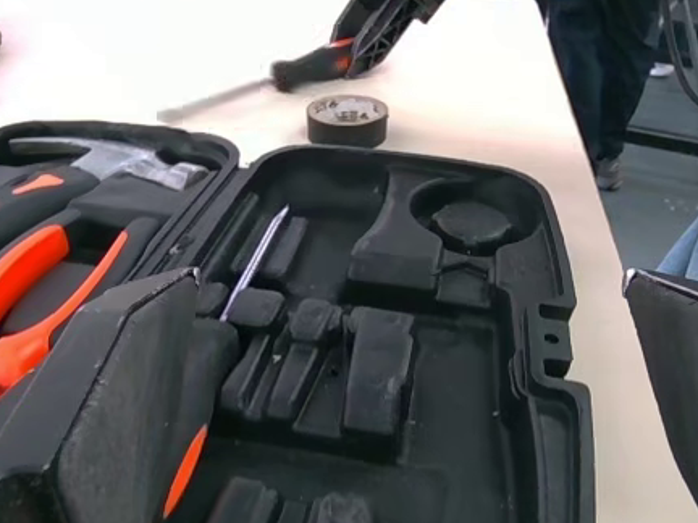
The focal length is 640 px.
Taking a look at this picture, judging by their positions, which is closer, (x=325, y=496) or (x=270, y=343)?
(x=325, y=496)

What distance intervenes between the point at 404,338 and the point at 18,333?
0.131 meters

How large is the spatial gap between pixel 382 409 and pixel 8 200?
19.1 centimetres

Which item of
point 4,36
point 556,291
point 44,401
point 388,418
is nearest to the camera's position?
point 44,401

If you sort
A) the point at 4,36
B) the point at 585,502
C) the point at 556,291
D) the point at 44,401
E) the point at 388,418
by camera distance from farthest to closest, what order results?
1. the point at 4,36
2. the point at 556,291
3. the point at 388,418
4. the point at 585,502
5. the point at 44,401

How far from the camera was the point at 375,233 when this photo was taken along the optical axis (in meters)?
0.264

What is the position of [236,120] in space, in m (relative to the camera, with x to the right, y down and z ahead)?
(-0.072, -0.092, 0.417)

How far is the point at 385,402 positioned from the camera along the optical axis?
19.4cm

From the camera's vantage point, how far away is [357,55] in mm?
460

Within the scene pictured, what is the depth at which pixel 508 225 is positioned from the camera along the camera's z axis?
284 millimetres

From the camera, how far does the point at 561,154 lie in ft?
1.279

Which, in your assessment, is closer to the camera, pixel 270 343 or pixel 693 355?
pixel 693 355

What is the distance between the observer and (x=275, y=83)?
0.463 meters

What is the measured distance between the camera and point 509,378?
8.07 inches

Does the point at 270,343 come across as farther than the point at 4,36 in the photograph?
No

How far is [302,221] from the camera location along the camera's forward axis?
29.1 centimetres

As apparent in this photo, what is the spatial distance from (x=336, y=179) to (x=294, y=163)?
0.073 feet

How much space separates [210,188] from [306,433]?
0.135 meters

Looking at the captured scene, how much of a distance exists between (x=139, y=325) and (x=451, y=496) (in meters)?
0.133

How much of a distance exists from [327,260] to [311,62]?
0.232 meters

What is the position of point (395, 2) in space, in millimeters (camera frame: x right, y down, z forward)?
(32, -179, 440)

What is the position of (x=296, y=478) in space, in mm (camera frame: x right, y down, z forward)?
(-15, 63, 187)

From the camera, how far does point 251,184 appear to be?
11.65 inches
